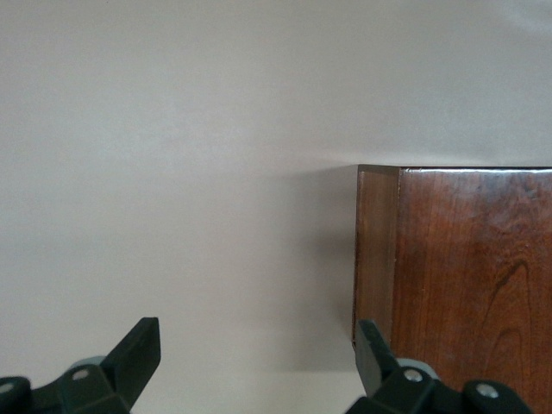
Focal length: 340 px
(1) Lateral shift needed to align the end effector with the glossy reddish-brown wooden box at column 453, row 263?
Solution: 22 centimeters to the right
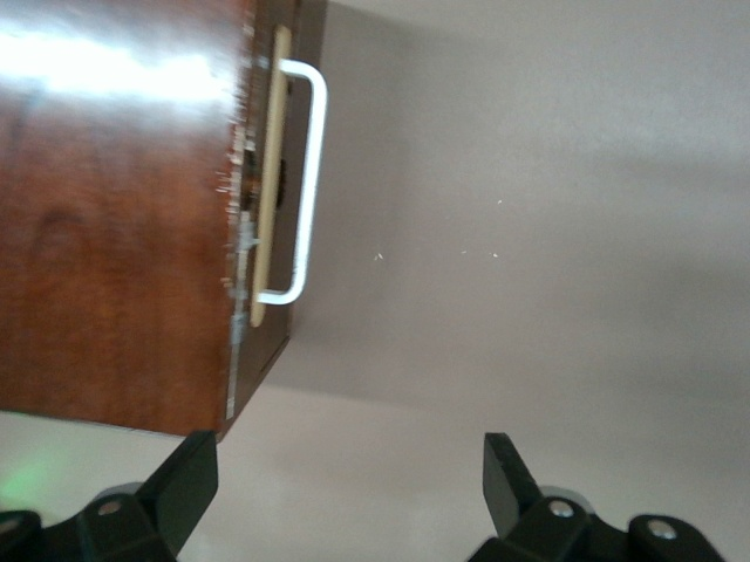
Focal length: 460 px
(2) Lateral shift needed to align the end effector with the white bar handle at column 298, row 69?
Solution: 4 centimeters to the left
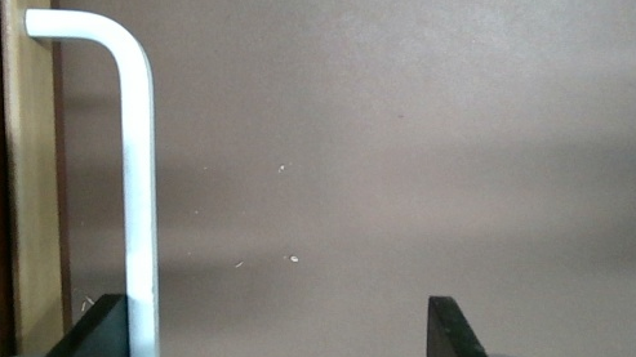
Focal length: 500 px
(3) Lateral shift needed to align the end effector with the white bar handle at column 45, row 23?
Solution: 6 centimeters to the left
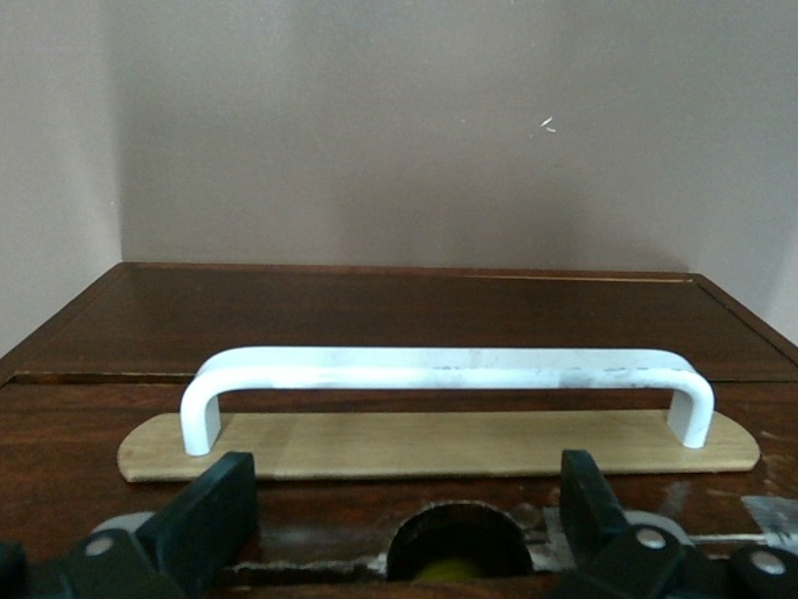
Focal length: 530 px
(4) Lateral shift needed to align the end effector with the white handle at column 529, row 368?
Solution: 4 centimeters to the right
